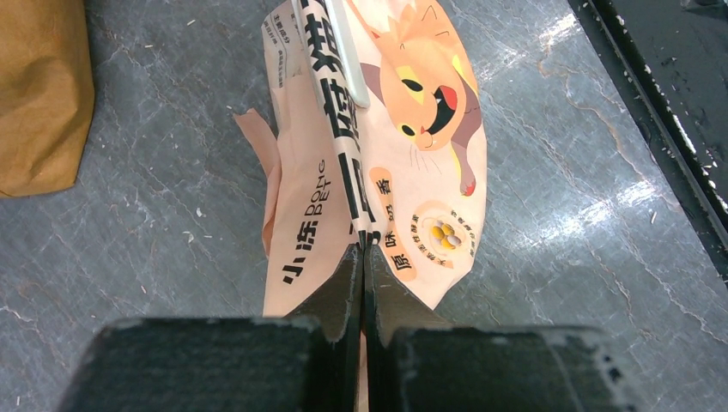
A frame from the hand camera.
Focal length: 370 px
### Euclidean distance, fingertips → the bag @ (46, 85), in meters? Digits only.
0.311

